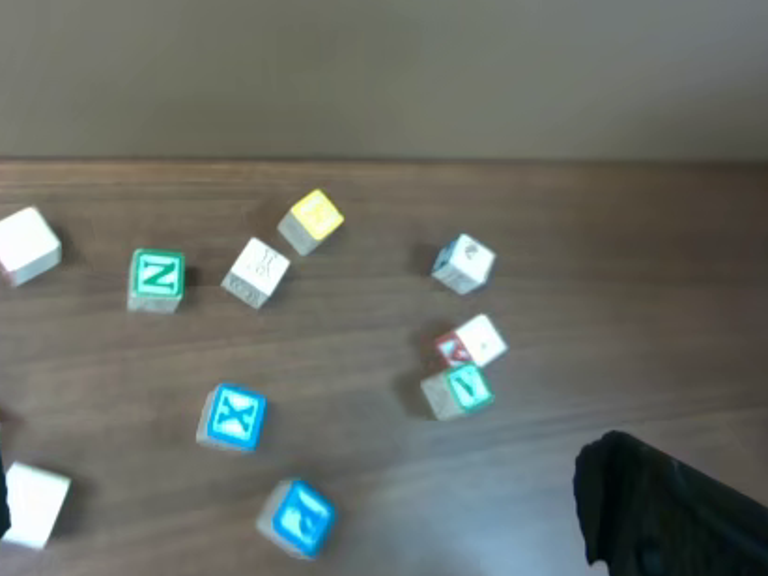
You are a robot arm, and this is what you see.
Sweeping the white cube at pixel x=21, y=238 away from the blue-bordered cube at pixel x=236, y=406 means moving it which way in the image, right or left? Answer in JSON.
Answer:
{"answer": "left"}
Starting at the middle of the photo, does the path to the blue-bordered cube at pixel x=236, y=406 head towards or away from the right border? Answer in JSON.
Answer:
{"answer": "away from"}
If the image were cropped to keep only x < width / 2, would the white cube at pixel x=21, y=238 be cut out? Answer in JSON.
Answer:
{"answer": "no"}
